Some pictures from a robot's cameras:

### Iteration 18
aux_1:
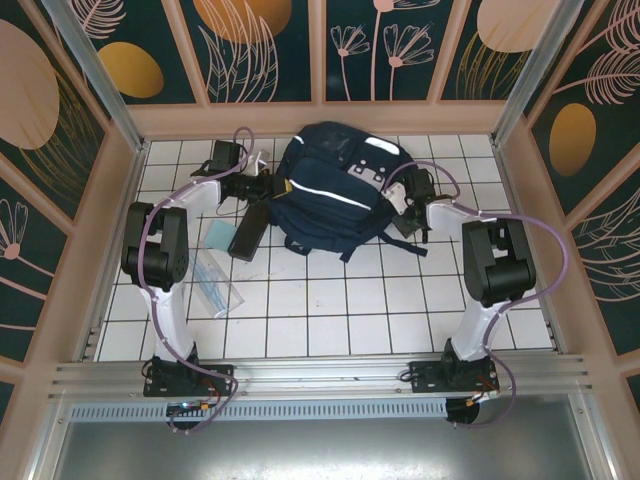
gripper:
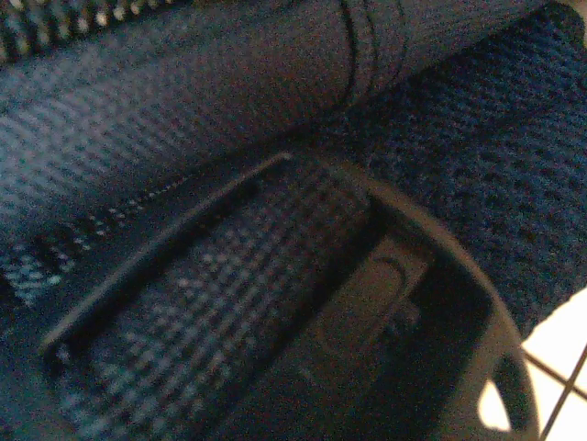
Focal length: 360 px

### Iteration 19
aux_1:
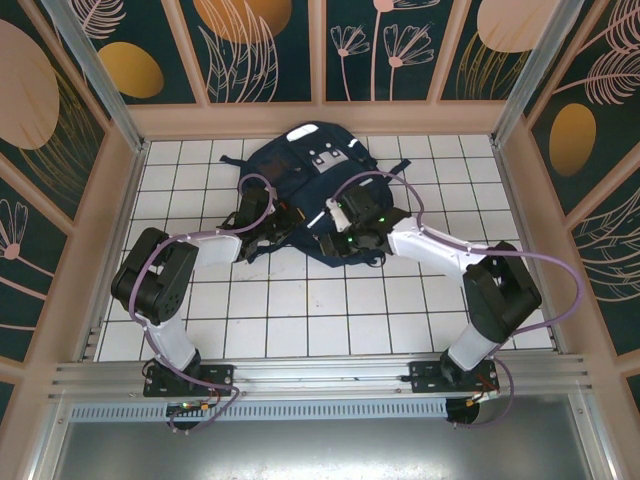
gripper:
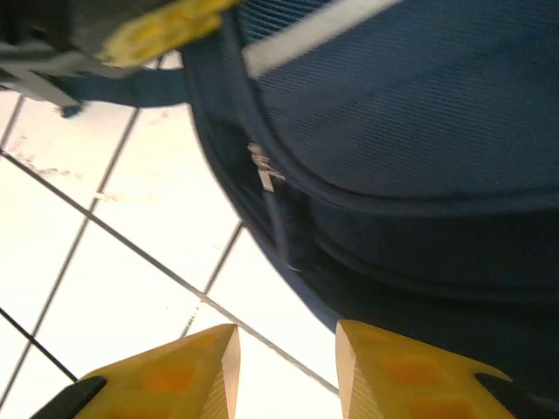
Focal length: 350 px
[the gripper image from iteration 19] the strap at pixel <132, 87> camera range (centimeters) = 21.6
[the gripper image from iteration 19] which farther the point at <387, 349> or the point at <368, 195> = point at <368, 195>
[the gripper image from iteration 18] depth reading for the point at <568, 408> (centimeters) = 14.8
